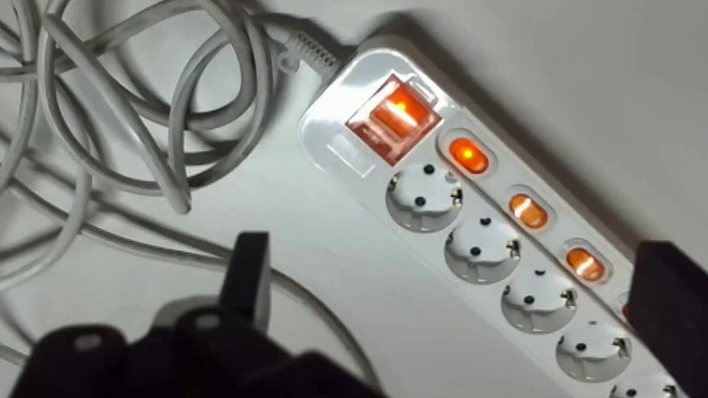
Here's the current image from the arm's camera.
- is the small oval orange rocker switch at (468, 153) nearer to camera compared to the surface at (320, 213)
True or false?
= true
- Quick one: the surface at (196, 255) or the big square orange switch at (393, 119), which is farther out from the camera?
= surface at (196, 255)
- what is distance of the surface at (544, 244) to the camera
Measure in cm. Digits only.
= 34.6
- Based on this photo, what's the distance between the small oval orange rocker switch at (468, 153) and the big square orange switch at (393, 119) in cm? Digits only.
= 4.0
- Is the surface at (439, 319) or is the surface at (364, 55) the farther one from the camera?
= surface at (439, 319)
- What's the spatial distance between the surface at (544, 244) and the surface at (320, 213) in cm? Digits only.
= 12.5
